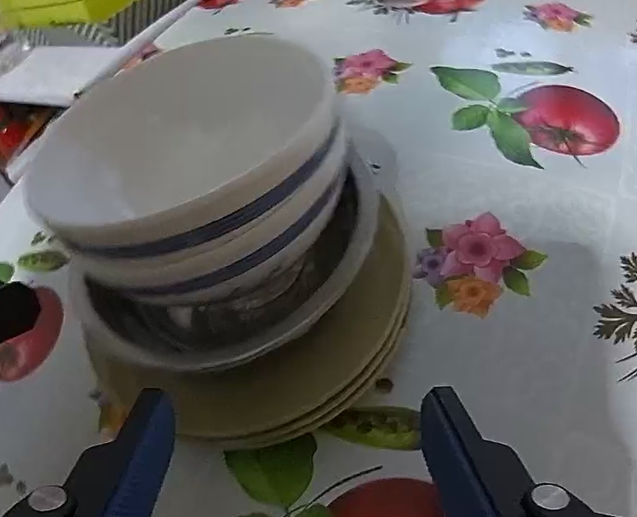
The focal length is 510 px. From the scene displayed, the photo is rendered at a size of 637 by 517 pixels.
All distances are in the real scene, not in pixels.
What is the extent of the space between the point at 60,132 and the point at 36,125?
935mm

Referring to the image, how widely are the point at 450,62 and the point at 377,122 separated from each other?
0.079 meters

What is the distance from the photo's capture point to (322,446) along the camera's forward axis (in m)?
0.192

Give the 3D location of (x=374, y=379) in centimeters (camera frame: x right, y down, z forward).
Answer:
(2.2, 4.6, 19.0)

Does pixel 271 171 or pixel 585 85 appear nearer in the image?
pixel 271 171

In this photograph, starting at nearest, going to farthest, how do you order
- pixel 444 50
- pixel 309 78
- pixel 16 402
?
pixel 309 78
pixel 16 402
pixel 444 50

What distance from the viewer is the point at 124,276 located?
141 millimetres

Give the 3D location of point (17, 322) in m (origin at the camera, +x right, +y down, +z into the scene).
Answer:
(-0.108, 0.023, 0.158)

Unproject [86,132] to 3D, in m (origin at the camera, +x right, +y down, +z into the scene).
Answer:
(-0.090, -0.050, 0.179)

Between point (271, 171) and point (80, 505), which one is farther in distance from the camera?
point (271, 171)

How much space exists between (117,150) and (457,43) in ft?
0.875

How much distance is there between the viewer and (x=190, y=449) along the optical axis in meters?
0.203

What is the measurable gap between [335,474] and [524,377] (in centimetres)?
8.5

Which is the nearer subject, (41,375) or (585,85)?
(41,375)

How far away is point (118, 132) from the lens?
0.184 meters

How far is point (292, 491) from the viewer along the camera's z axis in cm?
18.3

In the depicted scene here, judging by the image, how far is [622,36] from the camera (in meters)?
0.311

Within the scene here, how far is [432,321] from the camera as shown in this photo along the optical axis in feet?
0.703

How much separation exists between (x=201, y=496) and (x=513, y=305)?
6.15 inches

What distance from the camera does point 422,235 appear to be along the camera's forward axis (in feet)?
0.797

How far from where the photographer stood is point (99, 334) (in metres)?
0.173

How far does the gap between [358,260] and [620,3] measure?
1.239ft

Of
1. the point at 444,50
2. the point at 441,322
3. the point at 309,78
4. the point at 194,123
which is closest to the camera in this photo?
the point at 309,78
